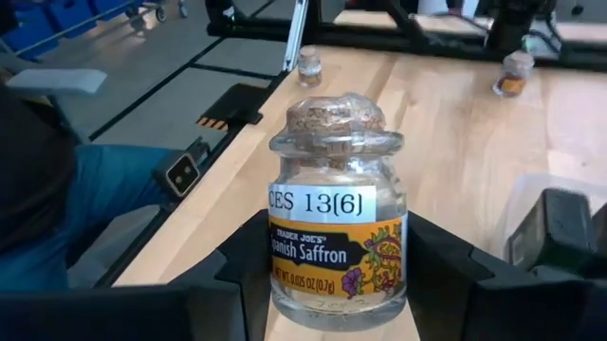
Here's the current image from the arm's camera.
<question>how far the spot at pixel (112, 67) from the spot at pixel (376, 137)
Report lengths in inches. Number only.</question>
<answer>120.5</answer>
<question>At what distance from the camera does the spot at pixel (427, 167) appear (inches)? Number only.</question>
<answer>15.6</answer>
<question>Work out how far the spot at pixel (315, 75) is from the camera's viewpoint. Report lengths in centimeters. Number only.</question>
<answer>53.7</answer>
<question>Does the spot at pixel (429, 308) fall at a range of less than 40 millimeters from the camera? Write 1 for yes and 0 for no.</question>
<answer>0</answer>
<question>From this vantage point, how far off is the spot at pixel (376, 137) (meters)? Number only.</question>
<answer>0.083</answer>
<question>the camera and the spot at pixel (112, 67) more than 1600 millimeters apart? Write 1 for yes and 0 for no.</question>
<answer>1</answer>
